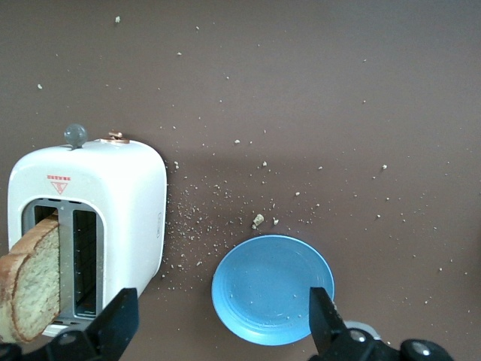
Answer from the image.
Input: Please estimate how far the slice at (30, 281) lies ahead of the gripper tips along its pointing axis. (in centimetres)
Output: 10.5 centimetres
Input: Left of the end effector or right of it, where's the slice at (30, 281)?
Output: left
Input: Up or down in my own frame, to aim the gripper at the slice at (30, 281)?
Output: down
